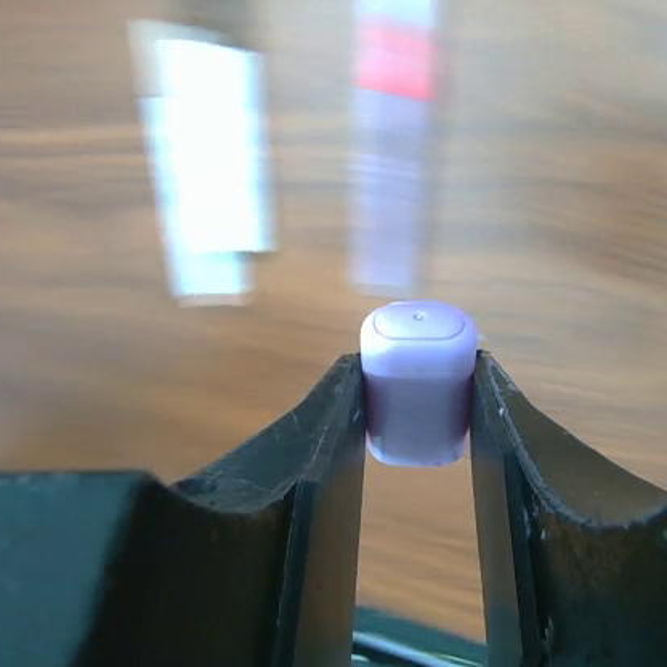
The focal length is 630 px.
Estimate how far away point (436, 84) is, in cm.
23.0
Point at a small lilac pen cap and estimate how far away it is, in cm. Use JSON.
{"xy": [419, 347], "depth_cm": 12.3}
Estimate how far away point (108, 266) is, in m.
0.32
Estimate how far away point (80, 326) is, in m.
0.34
